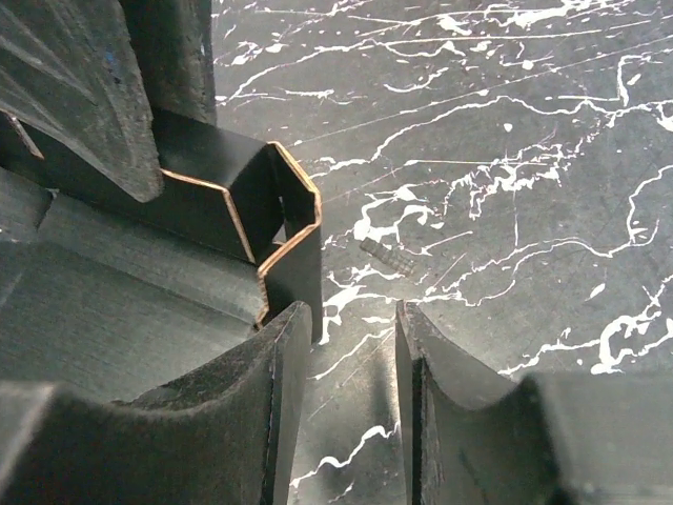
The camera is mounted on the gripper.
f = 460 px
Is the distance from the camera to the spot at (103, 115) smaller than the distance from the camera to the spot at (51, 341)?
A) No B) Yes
B) Yes
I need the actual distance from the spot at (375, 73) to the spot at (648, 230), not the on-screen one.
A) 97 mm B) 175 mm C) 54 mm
B) 175 mm
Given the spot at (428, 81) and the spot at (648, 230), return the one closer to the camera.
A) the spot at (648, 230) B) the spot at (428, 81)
A) the spot at (648, 230)
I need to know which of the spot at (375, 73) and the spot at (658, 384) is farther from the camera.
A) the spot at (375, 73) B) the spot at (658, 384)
A) the spot at (375, 73)
